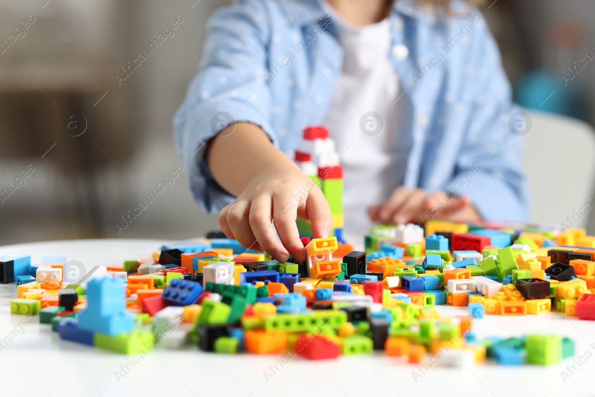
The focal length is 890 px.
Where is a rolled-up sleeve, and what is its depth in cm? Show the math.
Location: (491, 139)
Edges: (482, 23), (499, 220)
Size in pixels = √((499 - 482)² + (220 - 23)²) = 198 px
Real size ≈ 19.9 cm
Depth = focal length × real size / size in pixels = 890 × 19.9 / 198 = 89.4 cm
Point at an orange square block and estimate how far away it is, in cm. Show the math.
Location: (265, 342)
Edges: (244, 342), (287, 342)
Size in pixels = 287 - 244 = 43 px
Real size ≈ 1.8 cm
Depth = focal length × real size / size in pixels = 890 × 1.8 / 43 = 37.3 cm
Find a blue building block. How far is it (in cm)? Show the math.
Location: (106, 307)
Edges: (103, 277), (110, 336)
Size in pixels = √((110 - 103)² + (336 - 277)²) = 59 px
Real size ≈ 2.5 cm
Depth = focal length × real size / size in pixels = 890 × 2.5 / 59 = 37.7 cm
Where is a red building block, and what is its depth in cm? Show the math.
Location: (317, 348)
Edges: (295, 345), (338, 351)
Size in pixels = √((338 - 295)² + (351 - 345)²) = 43 px
Real size ≈ 1.8 cm
Depth = focal length × real size / size in pixels = 890 × 1.8 / 43 = 37.3 cm
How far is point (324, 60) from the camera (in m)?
0.858
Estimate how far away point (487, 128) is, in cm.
91.0
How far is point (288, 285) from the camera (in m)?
0.453
